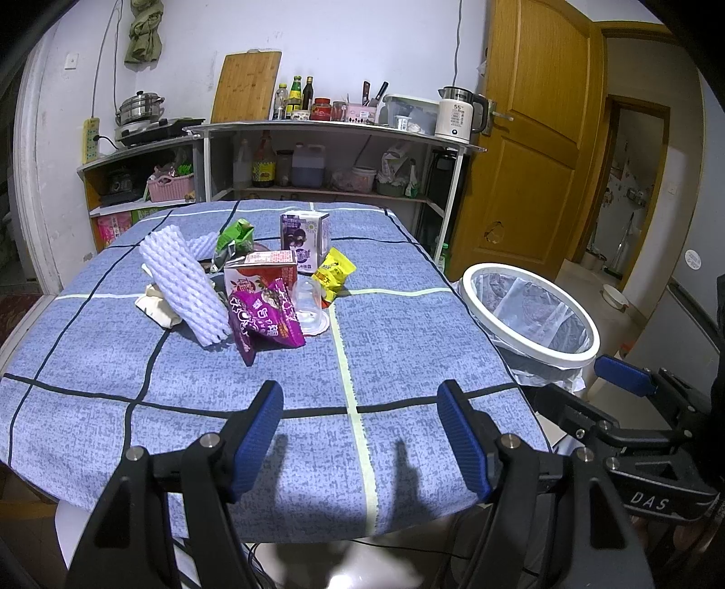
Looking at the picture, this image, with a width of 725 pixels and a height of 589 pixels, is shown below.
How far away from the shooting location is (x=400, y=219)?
153.3cm

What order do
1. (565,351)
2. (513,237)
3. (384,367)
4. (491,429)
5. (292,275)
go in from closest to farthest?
(491,429)
(384,367)
(292,275)
(565,351)
(513,237)

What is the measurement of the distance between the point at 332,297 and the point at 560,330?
404 millimetres

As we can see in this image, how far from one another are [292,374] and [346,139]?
138.4 centimetres

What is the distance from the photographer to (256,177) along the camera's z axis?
46.08 inches

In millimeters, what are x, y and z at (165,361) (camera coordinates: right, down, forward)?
(-166, 43, 195)

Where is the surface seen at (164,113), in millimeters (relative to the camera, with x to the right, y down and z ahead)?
(-1081, -1101, 961)

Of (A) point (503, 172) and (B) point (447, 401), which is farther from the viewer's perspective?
(A) point (503, 172)

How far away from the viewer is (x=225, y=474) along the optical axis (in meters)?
0.062

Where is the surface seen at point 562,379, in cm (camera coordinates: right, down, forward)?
(26.2, 8.8, 28.1)

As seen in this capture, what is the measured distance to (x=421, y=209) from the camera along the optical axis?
56.13 inches

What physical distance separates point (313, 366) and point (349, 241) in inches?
10.41

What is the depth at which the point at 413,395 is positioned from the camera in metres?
0.204

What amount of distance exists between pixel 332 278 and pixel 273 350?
0.100m

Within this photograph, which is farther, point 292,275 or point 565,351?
point 565,351

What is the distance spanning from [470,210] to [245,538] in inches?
54.66

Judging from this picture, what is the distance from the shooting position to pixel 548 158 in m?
1.015

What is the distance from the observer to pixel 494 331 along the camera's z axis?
0.987ft

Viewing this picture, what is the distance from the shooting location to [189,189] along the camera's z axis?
0.881 metres

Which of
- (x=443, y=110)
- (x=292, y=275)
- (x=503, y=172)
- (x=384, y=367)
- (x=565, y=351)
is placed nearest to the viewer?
(x=384, y=367)

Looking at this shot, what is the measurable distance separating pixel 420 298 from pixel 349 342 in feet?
0.400

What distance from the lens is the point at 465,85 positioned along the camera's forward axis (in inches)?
41.74

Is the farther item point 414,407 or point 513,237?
point 513,237
